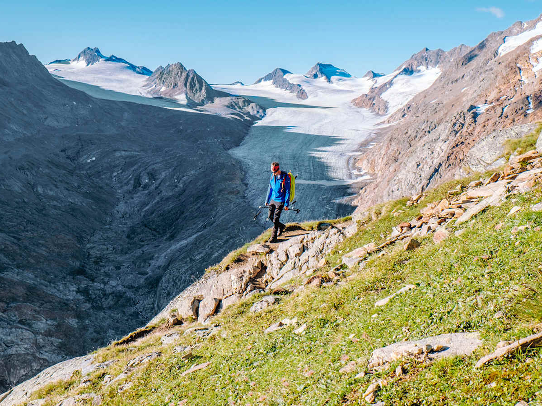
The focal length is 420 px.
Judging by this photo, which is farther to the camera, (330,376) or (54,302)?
(54,302)

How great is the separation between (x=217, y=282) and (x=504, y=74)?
3148 inches

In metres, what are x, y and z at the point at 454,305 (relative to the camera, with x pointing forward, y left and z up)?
(7.52, -3.15, -1.77)

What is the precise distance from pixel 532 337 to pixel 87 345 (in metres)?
38.0

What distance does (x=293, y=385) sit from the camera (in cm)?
716

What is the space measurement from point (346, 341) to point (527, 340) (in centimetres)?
315

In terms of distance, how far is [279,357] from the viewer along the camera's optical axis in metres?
8.59

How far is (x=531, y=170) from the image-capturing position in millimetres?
13274

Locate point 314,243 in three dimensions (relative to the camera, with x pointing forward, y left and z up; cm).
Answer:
(1717, -172, -165)

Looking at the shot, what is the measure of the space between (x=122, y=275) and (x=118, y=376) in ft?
134

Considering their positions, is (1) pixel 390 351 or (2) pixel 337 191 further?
(2) pixel 337 191

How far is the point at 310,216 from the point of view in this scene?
60940 millimetres

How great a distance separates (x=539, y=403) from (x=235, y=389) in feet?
16.8

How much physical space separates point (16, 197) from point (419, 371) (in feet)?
221

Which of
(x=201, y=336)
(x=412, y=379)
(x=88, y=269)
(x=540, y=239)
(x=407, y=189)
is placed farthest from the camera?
(x=407, y=189)

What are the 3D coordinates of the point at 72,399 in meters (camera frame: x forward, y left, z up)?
(11.00, 5.45, -5.40)

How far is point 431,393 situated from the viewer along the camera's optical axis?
544 centimetres

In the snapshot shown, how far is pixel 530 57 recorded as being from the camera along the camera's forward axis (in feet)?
267

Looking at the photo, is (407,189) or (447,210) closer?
(447,210)

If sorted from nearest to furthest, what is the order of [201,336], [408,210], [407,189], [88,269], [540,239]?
[540,239], [201,336], [408,210], [88,269], [407,189]

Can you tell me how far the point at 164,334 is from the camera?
613 inches

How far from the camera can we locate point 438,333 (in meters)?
6.88

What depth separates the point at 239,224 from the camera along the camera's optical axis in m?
53.9
